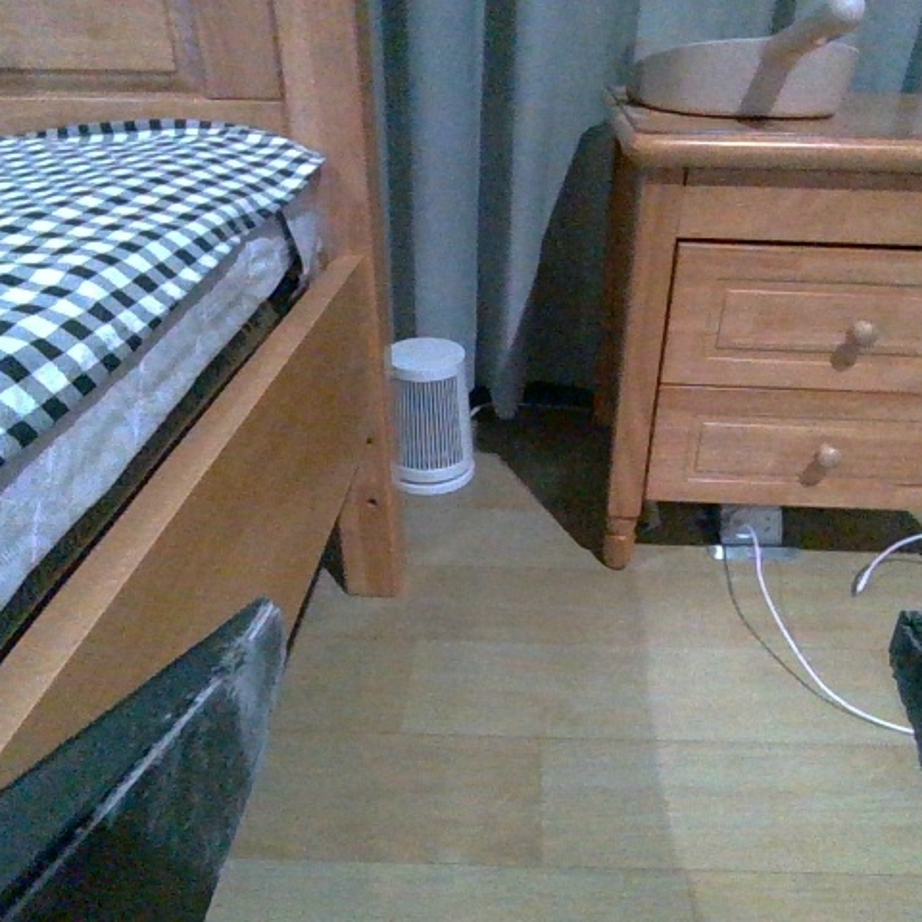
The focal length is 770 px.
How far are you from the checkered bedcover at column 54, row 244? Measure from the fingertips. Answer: Something like 34.8 centimetres.
